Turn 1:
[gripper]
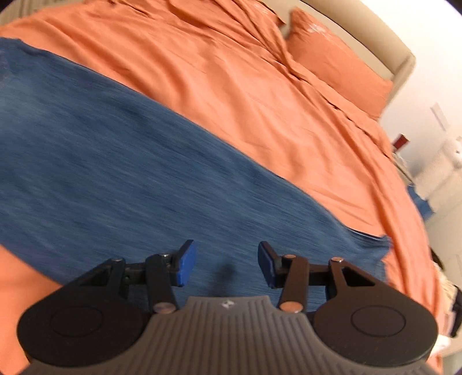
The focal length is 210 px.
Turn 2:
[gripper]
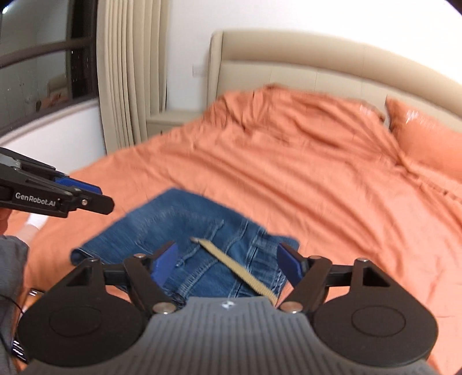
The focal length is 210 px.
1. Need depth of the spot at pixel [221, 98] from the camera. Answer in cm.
Depth: 114.3 centimetres.
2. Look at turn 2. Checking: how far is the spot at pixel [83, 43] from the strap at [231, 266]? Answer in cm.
Roughly 175.4 centimetres in a straight line.
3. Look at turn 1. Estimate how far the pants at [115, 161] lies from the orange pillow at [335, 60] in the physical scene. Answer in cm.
It's about 99.3 centimetres.
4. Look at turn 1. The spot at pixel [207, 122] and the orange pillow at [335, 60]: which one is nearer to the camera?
I'd say the spot at pixel [207, 122].
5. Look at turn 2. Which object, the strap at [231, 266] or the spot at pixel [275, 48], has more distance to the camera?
That's the spot at pixel [275, 48].
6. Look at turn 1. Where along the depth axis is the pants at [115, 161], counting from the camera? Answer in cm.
20.1 centimetres or so.
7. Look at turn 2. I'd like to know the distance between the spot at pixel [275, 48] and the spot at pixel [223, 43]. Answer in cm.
About 37.5 centimetres, straight-line.
